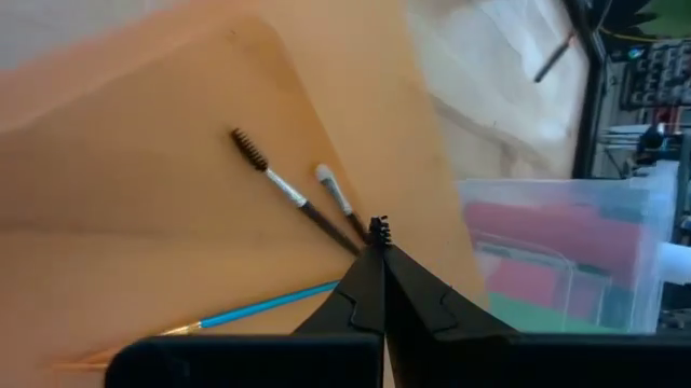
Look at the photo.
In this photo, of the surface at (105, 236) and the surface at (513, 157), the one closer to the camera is the surface at (105, 236).
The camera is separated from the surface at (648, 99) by 496.8 centimeters.
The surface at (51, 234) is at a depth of 12.0 centimeters.
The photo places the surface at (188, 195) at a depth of 15.2 centimeters.
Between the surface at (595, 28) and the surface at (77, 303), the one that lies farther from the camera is the surface at (595, 28).
